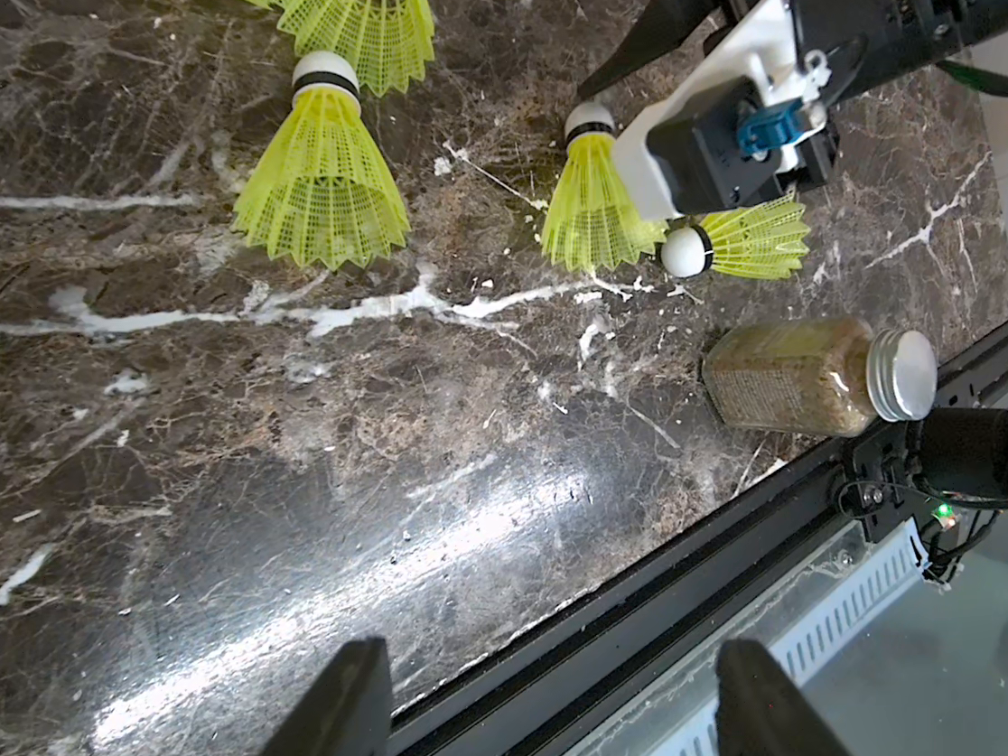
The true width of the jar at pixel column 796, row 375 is 58 mm.
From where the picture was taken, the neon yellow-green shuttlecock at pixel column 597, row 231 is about 329 mm away.
